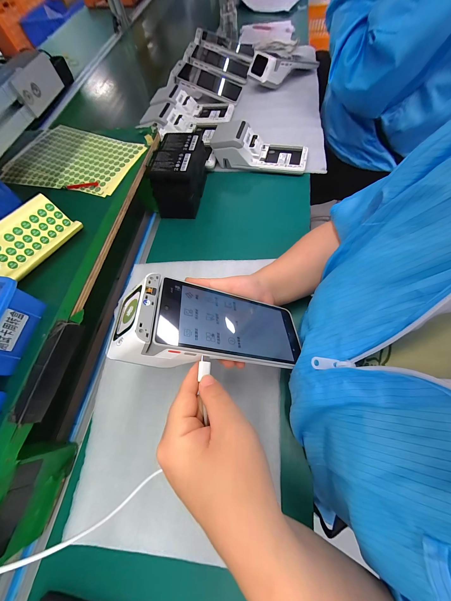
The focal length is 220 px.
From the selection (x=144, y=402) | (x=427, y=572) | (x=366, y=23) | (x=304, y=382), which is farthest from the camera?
(x=366, y=23)

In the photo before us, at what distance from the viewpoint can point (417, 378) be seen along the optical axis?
125 mm

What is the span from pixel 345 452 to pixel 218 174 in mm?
535

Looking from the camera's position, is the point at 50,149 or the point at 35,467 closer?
the point at 35,467

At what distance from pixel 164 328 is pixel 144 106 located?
5.266ft

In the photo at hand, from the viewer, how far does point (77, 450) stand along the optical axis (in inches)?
11.61

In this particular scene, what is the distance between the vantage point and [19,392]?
0.22m

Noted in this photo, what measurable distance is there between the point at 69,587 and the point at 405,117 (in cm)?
100.5

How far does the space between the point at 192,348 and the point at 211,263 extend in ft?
0.74

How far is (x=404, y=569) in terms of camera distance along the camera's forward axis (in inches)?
5.56

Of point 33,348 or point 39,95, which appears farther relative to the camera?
point 39,95

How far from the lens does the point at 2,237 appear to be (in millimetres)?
272

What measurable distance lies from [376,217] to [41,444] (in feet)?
1.54

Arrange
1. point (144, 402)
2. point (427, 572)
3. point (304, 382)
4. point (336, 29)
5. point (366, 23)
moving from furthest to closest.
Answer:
point (336, 29), point (366, 23), point (144, 402), point (304, 382), point (427, 572)

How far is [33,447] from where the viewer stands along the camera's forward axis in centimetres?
26.9

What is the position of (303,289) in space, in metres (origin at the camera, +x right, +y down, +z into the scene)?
(0.111, -0.016, 0.314)

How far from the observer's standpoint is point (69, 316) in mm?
259

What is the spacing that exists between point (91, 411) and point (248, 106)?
2.580 feet

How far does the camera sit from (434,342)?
16.1 cm

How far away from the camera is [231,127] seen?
0.49m

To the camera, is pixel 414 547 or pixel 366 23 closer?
pixel 414 547

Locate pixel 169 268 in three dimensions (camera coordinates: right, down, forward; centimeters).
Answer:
(-10.0, -5.8, 39.5)

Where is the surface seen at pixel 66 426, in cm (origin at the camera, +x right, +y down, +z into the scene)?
(-22.3, 17.7, 30.9)
